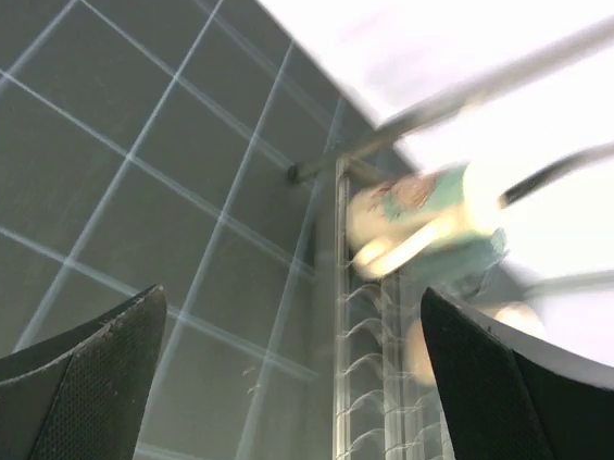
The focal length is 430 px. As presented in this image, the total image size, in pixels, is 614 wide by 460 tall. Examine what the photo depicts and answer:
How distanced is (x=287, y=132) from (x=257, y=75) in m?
0.076

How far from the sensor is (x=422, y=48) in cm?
58.2

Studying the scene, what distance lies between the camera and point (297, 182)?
0.519 metres

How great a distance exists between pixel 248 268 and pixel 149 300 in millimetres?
315

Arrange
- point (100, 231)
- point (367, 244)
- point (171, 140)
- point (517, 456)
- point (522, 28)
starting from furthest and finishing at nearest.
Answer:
point (522, 28)
point (367, 244)
point (171, 140)
point (100, 231)
point (517, 456)

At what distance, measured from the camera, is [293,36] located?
587 millimetres

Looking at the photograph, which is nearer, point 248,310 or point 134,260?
point 134,260

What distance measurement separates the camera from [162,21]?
1.449 feet

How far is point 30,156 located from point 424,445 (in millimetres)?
501

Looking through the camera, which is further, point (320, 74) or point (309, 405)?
point (320, 74)

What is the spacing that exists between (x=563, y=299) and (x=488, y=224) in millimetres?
687

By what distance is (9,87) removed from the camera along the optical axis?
0.325 metres

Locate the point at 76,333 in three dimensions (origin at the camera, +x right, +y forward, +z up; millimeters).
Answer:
(-54, 98, -24)

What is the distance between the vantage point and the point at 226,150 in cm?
45.8

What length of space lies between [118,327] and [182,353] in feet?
0.935

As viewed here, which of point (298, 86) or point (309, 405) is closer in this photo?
point (309, 405)

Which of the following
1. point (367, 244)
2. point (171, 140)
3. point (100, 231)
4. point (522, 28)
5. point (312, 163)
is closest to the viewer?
point (100, 231)

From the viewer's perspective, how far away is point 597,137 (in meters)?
0.657

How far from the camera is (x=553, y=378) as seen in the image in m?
0.071

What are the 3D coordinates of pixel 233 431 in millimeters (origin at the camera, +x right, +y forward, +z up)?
(-68, 383, -184)

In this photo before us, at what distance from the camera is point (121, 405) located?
0.103 metres

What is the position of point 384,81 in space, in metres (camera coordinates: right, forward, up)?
(0.115, 0.641, 0.222)

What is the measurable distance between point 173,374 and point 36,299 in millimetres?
123
